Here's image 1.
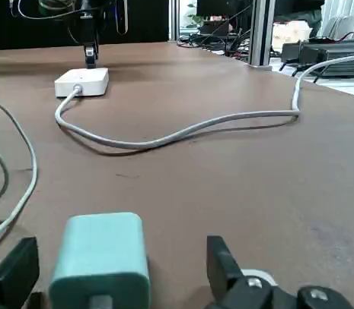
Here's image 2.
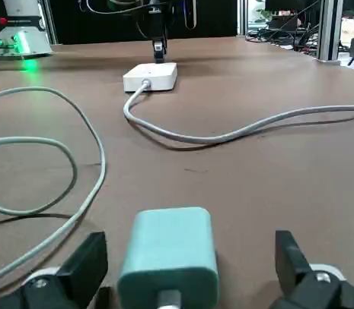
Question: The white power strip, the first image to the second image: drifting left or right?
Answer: Right.

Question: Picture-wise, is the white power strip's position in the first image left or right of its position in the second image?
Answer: Left.

